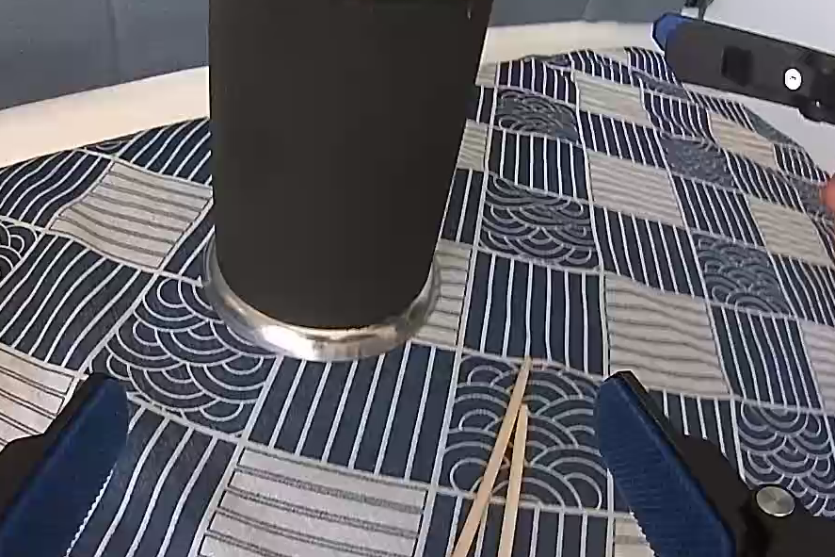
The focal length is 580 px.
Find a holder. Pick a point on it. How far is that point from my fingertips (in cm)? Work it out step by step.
Where the fingertips would meet: at (355, 366), depth ≈ 13.1 cm
Holder: at (346, 144), depth ≈ 19.2 cm
Forward = object depth - fingertip depth = 19.2 - 13.1 = 6.1 cm
Right of the fingertips ≈ -0.3 cm
Down from the fingertips ≈ -5.8 cm
Straight-line distance = sqrt(forward^2 + right^2 + down^2) = sqrt(6.1^2 + (-0.3)^2 + (-5.8)^2) = 8.4 cm
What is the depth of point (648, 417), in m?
0.088
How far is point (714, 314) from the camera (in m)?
0.292
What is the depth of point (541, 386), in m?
0.246
